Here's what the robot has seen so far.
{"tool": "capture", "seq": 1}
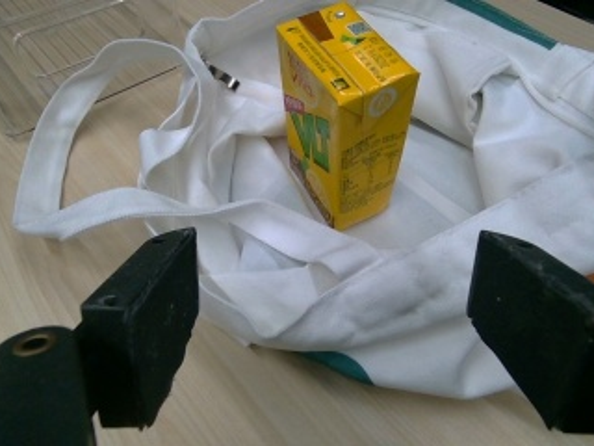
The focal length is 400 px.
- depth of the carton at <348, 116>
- It's roughly 6.8 in from the lens.
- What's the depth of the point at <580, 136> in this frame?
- 9.0 in.
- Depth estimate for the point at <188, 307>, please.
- Roughly 3.6 in.
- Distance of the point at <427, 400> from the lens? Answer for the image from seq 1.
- Roughly 7.8 in from the viewpoint.
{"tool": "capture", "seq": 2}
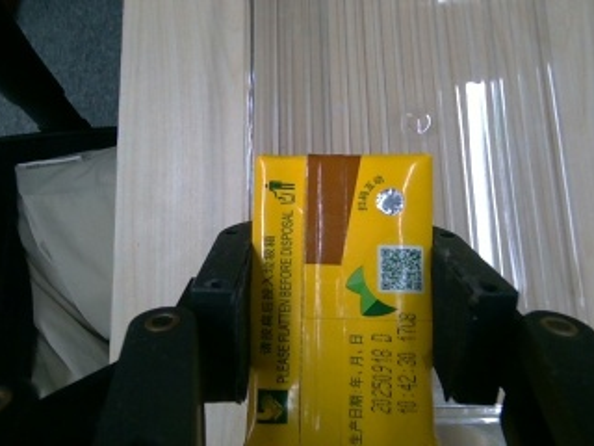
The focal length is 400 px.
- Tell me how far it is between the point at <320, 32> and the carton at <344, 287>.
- Looks like 8.0 in.
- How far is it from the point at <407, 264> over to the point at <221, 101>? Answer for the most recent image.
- It's about 7.3 in.
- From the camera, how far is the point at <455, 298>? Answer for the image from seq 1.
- It's 7.0 in away.
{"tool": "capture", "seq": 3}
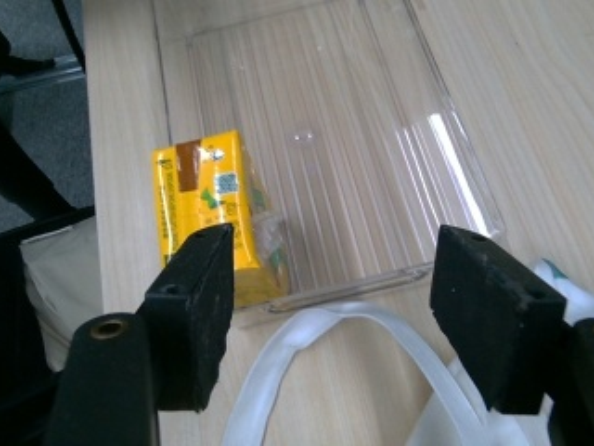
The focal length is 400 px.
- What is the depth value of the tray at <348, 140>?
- It's roughly 11.8 in from the lens.
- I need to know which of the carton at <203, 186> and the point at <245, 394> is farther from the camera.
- That would be the point at <245, 394>.
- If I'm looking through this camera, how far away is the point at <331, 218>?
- 11.1 in.
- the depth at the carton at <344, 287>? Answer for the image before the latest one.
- Estimated at 2.8 in.
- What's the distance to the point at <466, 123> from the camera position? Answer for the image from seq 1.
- Somewhere near 10.2 in.
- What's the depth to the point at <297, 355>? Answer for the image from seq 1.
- About 8.3 in.
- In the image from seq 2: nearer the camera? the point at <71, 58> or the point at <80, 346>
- The nearer one is the point at <80, 346>.
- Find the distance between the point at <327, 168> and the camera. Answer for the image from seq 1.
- 8.2 in from the camera.
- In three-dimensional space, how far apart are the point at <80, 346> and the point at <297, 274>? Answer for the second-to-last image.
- 11.9 in
